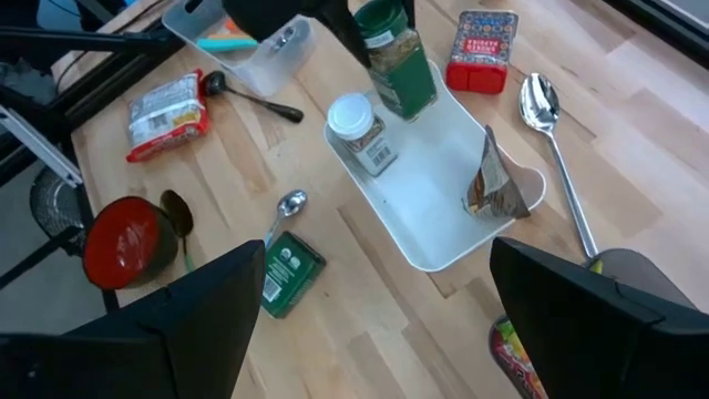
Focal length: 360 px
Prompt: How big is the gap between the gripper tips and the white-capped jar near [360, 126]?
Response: about 24.2 cm

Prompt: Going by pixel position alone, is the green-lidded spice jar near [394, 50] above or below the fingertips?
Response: above

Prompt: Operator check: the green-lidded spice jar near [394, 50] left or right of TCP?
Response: right

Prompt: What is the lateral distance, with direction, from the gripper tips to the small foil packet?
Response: 11.8 cm to the right

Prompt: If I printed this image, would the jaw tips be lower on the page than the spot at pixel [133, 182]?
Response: yes

